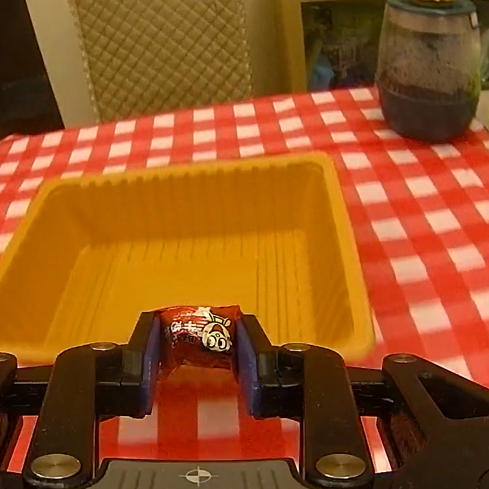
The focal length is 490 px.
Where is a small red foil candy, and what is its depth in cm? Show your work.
Pixel: (197, 333)
Endpoints: (198, 305), (202, 366)
Size in pixels = sqrt((202 - 198)^2 + (366 - 305)^2) = 61 px
Physical size: about 1.7 cm
Depth = focal length * physical size / size in pixels = 490 * 1.7 / 61 = 13.7 cm
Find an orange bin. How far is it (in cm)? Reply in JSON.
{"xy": [258, 236], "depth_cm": 43.8}
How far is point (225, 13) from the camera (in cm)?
112.0
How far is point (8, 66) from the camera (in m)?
3.083
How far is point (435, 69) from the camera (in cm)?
45.4
